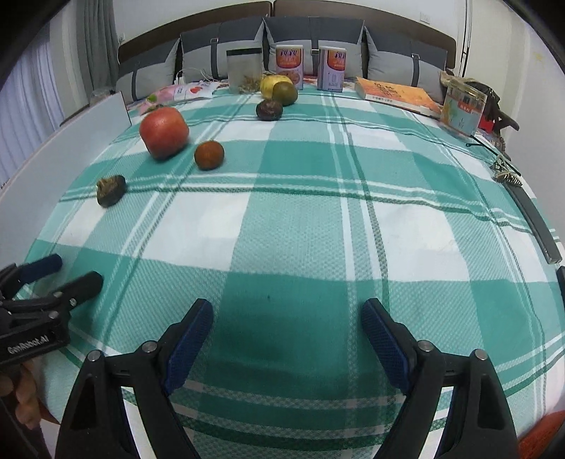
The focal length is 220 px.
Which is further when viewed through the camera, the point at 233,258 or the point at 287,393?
the point at 233,258

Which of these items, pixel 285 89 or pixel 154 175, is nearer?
pixel 154 175

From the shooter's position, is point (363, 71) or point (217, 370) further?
point (363, 71)

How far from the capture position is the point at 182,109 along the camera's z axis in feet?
1.205

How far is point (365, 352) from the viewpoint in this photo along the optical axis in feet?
0.327

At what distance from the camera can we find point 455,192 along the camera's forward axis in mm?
183

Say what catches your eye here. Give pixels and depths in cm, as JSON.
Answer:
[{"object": "apple", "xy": [163, 132], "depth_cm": 19.2}]

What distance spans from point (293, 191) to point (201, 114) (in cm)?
29.4

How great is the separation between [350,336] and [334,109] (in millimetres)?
359

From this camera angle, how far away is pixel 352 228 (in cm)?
15.2

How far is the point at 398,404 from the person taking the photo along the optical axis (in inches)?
3.09

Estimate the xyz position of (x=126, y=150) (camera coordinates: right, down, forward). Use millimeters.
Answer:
(-271, -157, 270)

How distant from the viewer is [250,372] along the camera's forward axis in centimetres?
9.5

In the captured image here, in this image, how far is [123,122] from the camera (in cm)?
33.5

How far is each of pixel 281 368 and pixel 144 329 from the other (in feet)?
0.282

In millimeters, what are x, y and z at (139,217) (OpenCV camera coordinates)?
(-134, -23, 165)

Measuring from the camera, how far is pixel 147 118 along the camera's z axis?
18.9 cm

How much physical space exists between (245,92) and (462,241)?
0.504 metres
